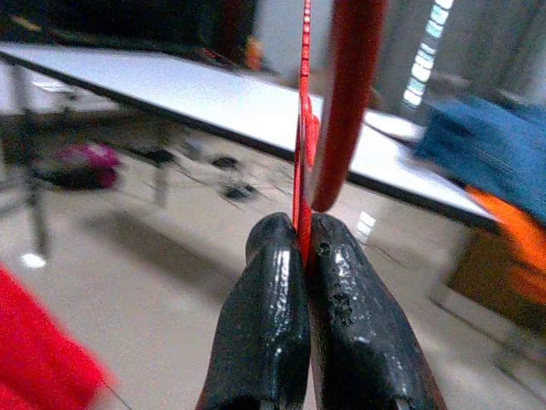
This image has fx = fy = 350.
[INFO] pixel (333, 220) distance to camera: 83 mm
[INFO] depth to pixel (385, 191): 499 mm
[INFO] pixel (240, 138) distance from viewpoint: 583 mm
[INFO] range to pixel (253, 139): 564 mm
[INFO] pixel (180, 109) depth value: 618 mm
[INFO] pixel (482, 132) camera depth: 538 mm
